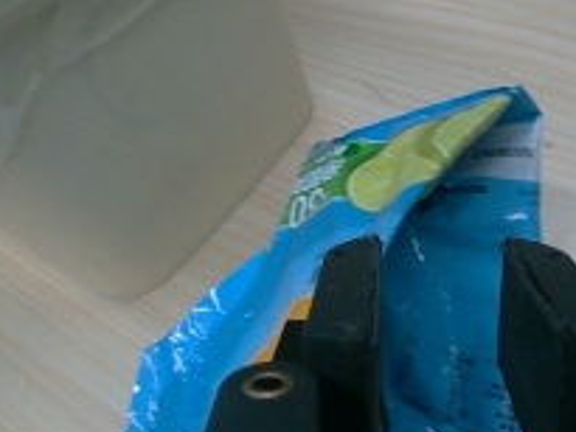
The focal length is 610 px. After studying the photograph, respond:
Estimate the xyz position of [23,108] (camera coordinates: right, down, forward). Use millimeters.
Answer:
(-75, -31, 194)

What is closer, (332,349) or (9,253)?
(332,349)

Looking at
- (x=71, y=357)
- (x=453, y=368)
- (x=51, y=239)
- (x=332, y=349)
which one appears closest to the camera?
(x=332, y=349)

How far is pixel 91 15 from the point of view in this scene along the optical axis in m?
0.20

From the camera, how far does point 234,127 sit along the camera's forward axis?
0.875 feet

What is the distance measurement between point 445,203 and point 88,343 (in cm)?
16.1

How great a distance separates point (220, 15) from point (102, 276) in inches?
4.49

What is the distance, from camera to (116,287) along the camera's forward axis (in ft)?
0.88

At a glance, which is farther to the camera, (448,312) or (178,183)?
(178,183)

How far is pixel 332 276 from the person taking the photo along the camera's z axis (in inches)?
3.60

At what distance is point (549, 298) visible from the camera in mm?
77

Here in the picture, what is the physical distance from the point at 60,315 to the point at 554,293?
0.25 m

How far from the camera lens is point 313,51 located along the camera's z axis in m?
0.34

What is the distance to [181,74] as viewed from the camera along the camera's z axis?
233 millimetres

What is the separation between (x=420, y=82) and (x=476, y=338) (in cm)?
15.0

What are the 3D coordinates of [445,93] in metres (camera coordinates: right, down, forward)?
(0.078, -0.060, 0.296)

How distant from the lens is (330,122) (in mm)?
307

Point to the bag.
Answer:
(428, 175)

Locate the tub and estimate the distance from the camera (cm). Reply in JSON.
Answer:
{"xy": [133, 150], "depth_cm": 23.1}
